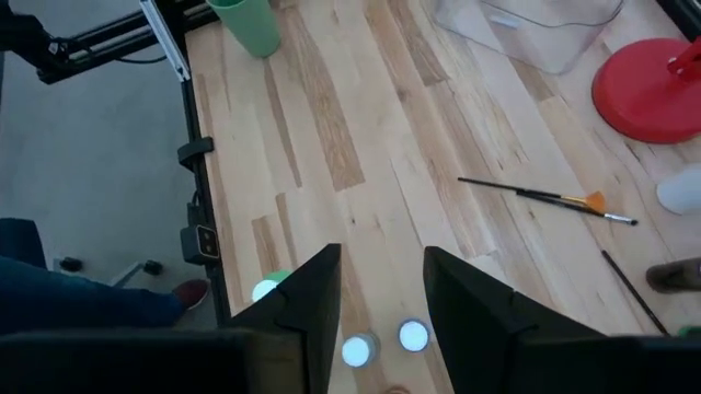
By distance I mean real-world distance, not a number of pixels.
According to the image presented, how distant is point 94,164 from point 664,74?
200.6 cm

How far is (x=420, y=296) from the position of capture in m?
0.451

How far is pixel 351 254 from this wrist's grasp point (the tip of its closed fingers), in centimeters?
37.8

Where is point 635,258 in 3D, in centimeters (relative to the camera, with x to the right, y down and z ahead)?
(34.1, 7.1, 42.3)

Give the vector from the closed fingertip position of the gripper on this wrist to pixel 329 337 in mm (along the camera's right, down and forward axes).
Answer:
(-16, 14, -25)

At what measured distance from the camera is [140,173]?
5.227ft

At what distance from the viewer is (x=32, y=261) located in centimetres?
96.2

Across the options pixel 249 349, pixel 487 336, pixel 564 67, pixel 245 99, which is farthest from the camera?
pixel 245 99

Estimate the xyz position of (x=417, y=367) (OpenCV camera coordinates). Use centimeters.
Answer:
(8.0, 20.2, 42.6)

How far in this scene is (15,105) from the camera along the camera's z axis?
187.4cm

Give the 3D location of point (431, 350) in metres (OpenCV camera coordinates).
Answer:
(0.096, 0.183, 0.430)

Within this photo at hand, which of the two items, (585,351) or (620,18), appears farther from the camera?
(620,18)

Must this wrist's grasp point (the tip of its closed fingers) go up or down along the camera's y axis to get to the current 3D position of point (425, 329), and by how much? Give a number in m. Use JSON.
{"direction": "down", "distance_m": 0.109}

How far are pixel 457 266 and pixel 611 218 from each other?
1.512ft

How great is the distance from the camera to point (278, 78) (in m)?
0.595

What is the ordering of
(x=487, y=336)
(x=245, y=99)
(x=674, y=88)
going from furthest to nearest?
(x=245, y=99)
(x=674, y=88)
(x=487, y=336)

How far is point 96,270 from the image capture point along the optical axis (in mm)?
1481

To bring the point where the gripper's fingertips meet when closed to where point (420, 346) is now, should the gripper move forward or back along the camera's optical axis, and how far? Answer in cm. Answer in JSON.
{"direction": "forward", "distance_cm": 23.4}

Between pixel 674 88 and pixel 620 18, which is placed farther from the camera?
pixel 620 18

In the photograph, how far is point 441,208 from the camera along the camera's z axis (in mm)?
481

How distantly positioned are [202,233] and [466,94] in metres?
0.426

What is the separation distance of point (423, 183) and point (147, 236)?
1.392 meters

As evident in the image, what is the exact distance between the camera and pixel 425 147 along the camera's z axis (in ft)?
1.683

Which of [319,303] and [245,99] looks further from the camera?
[245,99]

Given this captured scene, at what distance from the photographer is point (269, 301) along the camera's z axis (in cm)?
6.9

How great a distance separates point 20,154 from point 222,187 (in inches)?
75.02

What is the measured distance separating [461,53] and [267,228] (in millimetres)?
399
